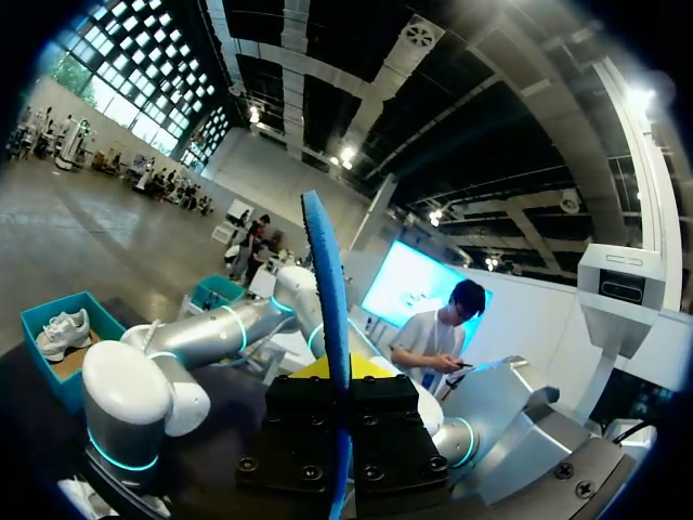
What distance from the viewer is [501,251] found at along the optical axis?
6.253 metres

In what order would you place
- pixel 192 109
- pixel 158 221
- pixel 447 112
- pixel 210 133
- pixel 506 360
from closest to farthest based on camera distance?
pixel 506 360 < pixel 447 112 < pixel 158 221 < pixel 192 109 < pixel 210 133

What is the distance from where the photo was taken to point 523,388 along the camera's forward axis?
0.288 metres

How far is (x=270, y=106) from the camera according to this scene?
594.2 cm

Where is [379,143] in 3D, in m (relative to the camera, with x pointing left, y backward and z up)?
(-0.947, -5.553, 3.306)

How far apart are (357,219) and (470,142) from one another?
15.456 ft

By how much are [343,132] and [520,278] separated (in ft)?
19.088

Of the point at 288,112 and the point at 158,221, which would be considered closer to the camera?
the point at 158,221

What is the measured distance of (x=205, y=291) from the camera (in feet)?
4.264

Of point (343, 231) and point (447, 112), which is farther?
point (343, 231)

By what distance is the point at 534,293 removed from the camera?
2063 millimetres

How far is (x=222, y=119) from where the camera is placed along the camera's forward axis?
680.2 centimetres

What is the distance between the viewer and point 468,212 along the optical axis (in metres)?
5.981

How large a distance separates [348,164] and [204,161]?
18.433 ft

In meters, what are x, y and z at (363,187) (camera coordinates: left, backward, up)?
(-0.649, -7.650, 2.693)

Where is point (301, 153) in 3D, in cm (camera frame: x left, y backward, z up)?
(156.6, -754.5, 408.0)

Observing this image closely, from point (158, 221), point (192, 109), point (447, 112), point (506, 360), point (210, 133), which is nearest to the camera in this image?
point (506, 360)

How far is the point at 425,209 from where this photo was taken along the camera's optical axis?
7356 millimetres

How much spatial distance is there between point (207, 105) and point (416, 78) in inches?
296.72

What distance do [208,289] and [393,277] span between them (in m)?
1.423

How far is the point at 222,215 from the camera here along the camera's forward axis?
6.880 m

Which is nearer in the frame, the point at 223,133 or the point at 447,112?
the point at 447,112

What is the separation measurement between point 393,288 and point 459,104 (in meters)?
3.830
